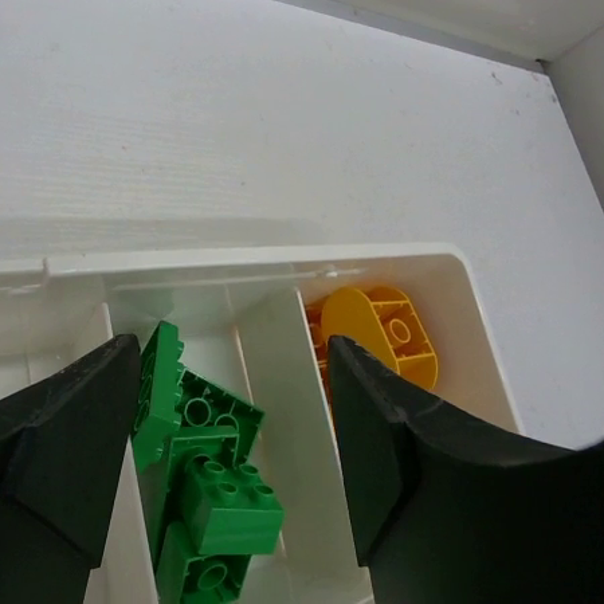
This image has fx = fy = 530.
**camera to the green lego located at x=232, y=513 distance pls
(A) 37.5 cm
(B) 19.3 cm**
B

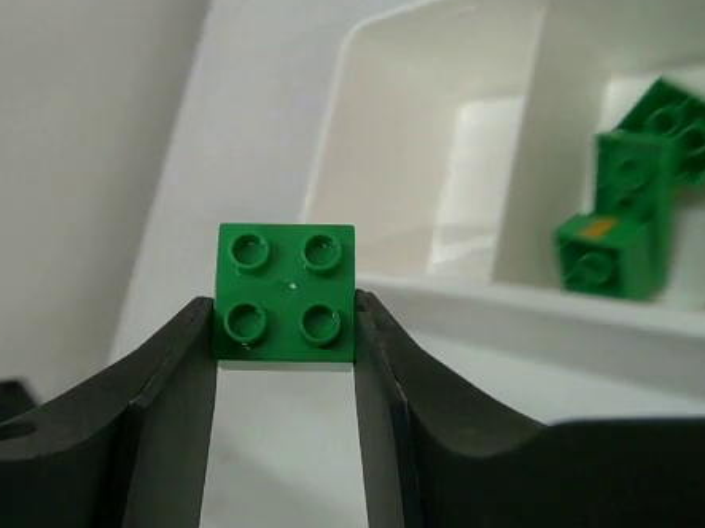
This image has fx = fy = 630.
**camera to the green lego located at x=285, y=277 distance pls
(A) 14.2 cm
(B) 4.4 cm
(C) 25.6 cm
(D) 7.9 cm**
A

